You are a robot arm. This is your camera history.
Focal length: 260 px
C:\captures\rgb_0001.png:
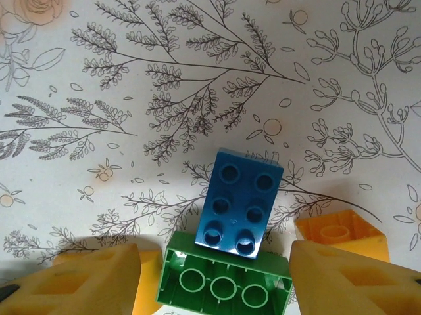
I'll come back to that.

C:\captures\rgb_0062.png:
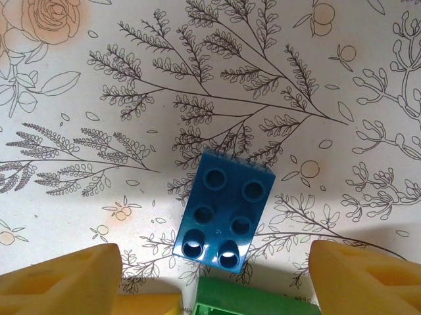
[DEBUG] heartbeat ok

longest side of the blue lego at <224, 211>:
2.0 inches.
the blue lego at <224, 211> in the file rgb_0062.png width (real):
1.3 inches.
